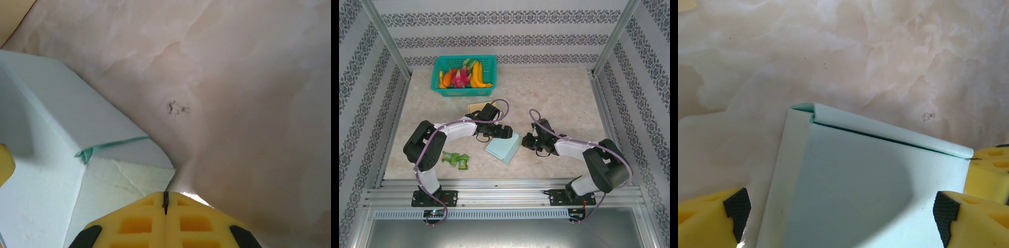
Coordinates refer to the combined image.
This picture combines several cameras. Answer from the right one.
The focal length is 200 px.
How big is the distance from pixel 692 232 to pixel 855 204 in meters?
0.057

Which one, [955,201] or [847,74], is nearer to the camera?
[955,201]

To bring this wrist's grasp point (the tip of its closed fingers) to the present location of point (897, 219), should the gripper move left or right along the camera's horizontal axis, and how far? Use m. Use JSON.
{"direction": "right", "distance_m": 0.027}

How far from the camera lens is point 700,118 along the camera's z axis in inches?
3.72

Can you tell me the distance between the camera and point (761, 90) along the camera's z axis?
105 millimetres

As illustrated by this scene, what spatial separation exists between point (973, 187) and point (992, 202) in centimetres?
6.2

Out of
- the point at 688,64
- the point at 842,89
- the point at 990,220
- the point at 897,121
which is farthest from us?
the point at 897,121

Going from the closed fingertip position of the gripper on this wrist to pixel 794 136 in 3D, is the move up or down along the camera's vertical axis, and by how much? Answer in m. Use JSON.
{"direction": "up", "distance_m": 0.029}

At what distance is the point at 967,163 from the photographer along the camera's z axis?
117 millimetres

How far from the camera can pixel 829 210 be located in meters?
0.081

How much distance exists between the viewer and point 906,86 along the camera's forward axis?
14.6 centimetres

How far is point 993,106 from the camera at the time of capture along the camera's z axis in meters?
0.196

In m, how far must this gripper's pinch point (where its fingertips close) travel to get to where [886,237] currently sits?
0.029

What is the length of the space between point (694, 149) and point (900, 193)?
9.9 cm

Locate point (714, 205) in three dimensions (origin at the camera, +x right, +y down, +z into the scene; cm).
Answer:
(-4.5, 2.9, 7.2)

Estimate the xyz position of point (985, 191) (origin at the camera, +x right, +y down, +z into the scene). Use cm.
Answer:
(9.0, 4.1, 12.4)

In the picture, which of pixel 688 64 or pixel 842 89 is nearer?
pixel 688 64

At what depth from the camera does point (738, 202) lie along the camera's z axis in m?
0.085

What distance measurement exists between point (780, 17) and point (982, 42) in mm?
176

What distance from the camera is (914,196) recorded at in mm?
101

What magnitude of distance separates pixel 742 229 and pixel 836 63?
98 millimetres

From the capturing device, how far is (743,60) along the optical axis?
0.100 metres

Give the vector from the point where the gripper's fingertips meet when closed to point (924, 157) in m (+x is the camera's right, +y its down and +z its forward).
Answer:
(0.041, -0.018, 0.007)

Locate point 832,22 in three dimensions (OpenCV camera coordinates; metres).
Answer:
(-0.004, -0.061, 0.118)

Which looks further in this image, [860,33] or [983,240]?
[860,33]

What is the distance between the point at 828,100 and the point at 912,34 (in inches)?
3.17

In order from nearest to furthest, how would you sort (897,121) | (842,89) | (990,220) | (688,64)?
1. (990,220)
2. (688,64)
3. (842,89)
4. (897,121)
